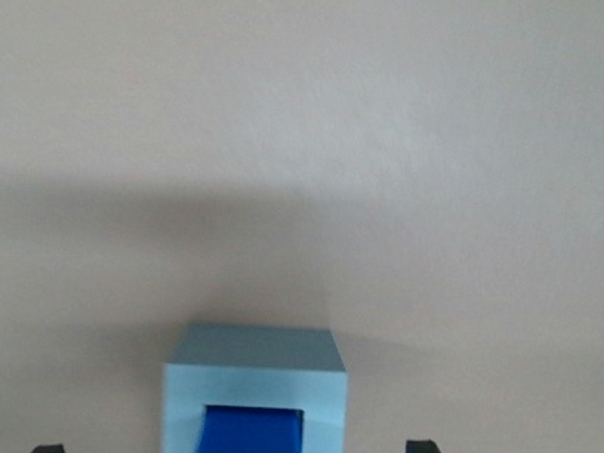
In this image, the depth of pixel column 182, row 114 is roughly 33.8 centimetres.
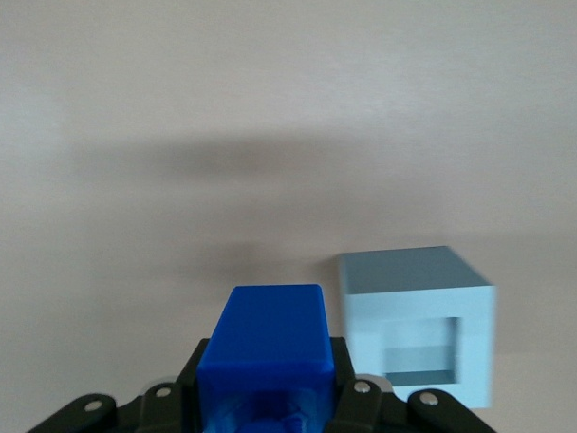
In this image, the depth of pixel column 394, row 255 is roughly 28.8 centimetres.
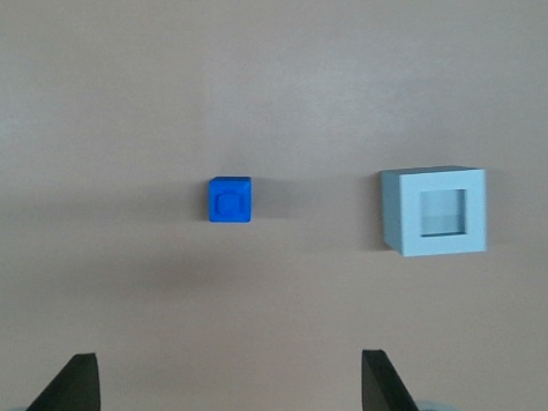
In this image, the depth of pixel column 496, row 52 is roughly 53.5 centimetres.
